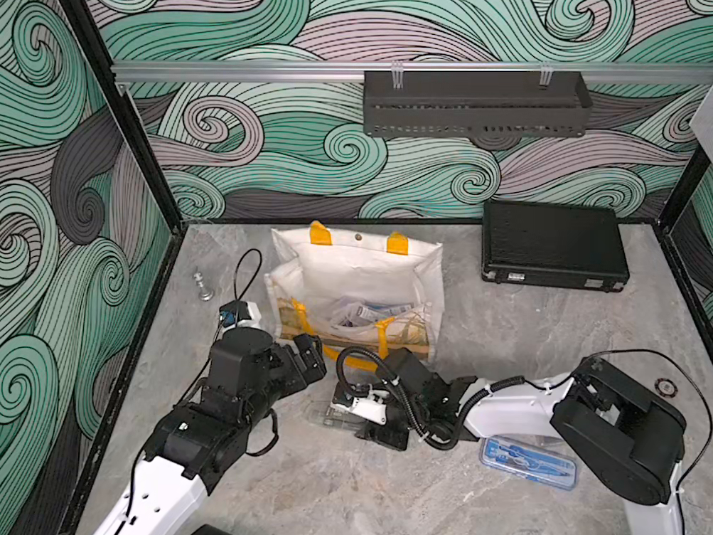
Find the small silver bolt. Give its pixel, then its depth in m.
(205, 296), 1.085 m
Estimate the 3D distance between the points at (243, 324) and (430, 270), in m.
0.36
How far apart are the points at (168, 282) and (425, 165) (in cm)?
62.2
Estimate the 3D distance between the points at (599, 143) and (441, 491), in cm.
78.2
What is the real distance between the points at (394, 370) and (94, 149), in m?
0.70
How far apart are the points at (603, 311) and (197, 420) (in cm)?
83.6
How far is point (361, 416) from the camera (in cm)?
81.0
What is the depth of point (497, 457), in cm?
86.3
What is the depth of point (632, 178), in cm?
120.3
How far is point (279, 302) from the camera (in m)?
0.93
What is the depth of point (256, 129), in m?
1.10
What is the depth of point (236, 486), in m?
0.85
